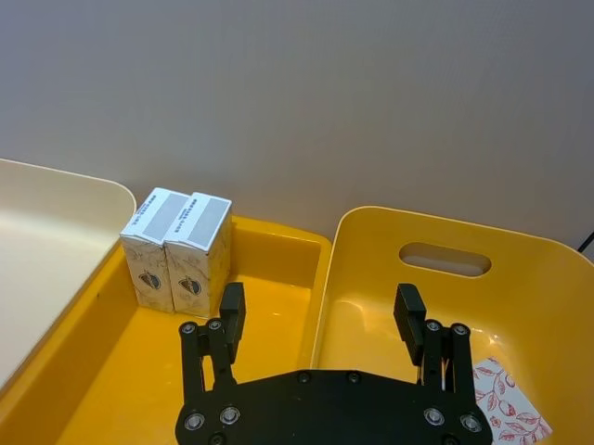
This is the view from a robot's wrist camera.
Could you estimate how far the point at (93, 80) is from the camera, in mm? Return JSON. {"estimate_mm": 287}
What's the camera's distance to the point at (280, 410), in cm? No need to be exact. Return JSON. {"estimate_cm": 11}
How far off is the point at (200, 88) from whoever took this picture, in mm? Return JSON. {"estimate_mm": 273}
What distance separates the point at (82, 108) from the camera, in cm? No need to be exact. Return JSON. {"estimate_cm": 31}
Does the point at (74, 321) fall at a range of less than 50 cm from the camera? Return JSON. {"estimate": true}
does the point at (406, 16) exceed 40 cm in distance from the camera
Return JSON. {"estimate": false}
